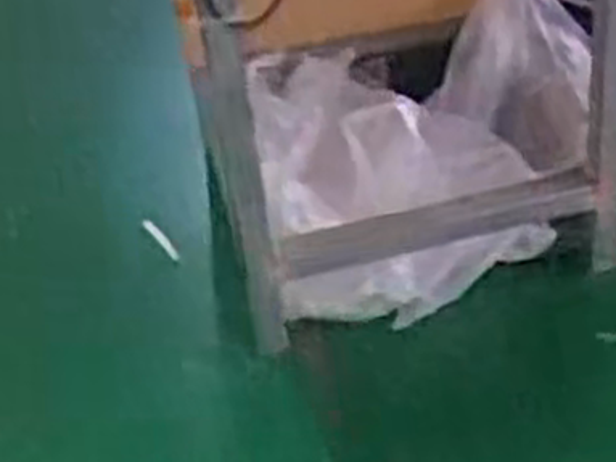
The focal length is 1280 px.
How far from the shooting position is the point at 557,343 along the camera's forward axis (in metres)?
1.77

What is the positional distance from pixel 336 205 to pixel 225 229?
17.4 cm

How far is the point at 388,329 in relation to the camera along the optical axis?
1.76 meters

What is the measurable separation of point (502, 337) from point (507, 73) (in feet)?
1.42

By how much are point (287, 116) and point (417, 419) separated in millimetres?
456

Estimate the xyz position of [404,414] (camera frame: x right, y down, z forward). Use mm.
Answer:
(135, 252, 1766)

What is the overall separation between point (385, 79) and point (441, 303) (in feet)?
1.50

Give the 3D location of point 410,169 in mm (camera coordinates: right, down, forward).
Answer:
(142, -84, 1741)

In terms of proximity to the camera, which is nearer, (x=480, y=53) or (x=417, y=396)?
(x=417, y=396)

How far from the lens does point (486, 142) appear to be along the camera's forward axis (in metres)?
1.76

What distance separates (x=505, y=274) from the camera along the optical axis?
1.79 m

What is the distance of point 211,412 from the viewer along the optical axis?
1743 millimetres

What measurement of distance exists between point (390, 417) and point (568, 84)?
1.944 ft

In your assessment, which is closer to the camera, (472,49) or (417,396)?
(417,396)

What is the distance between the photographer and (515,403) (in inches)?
68.62

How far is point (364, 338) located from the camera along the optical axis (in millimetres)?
1756

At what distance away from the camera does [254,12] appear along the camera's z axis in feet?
4.64

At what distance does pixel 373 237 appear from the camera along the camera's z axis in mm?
1694

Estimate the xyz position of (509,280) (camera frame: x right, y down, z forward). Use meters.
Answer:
(0.286, 0.071, 1.795)

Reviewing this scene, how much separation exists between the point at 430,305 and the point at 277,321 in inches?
8.28
